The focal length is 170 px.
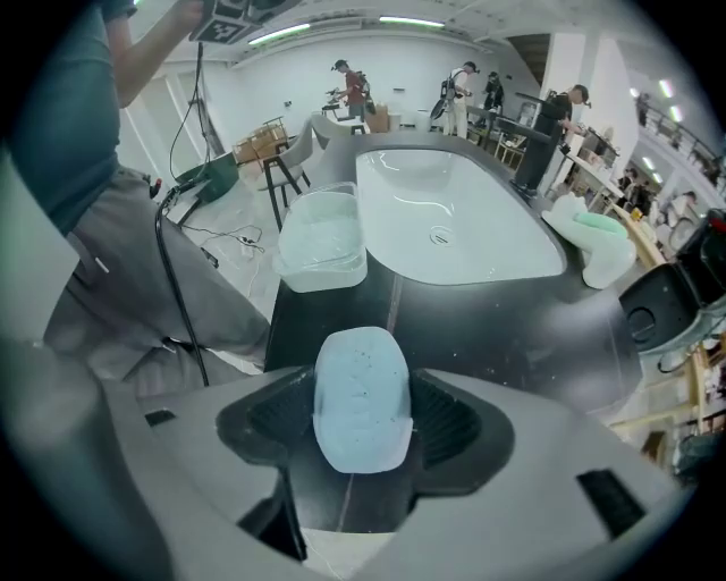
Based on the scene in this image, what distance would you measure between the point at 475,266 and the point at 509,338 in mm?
231

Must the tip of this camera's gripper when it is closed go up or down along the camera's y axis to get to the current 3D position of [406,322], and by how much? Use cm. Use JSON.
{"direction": "up", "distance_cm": 2.3}

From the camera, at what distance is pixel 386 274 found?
0.503 feet

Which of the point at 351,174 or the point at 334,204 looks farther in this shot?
the point at 351,174

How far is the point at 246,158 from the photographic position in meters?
2.625

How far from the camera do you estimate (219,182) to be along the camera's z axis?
6.112ft

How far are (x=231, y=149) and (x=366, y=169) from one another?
13.646ft

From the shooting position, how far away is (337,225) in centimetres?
19.1

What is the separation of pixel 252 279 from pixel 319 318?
127.1 cm

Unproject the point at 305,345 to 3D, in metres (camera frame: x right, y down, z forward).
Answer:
(-0.046, 0.047, 0.124)

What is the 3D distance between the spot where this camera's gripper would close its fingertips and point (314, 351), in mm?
35

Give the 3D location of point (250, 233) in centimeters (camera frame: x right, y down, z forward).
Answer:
(-110.1, -49.7, 141.1)

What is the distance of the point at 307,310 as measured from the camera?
13.9 cm

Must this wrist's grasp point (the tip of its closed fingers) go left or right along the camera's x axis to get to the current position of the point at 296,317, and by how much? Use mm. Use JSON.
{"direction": "left", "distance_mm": 51}

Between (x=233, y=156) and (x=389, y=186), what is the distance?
3.235 meters

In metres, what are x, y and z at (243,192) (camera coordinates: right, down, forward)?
(-1.740, -1.327, 1.945)

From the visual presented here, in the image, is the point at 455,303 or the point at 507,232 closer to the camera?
the point at 455,303

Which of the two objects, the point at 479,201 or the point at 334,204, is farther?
the point at 479,201

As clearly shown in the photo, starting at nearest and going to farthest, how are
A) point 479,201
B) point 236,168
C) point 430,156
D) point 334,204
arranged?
point 334,204
point 479,201
point 430,156
point 236,168

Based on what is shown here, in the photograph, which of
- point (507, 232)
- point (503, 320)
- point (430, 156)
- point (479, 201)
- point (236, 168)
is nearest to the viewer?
point (503, 320)

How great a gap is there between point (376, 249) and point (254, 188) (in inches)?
106.19

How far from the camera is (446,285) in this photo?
0.463ft

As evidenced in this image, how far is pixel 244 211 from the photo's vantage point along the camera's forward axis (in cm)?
164.5

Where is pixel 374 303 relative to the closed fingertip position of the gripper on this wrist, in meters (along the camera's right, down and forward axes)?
(0.015, -0.038, 0.033)

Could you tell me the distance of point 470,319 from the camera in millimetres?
124

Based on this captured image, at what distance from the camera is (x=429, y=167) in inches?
15.82

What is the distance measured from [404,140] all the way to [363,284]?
21.00 inches
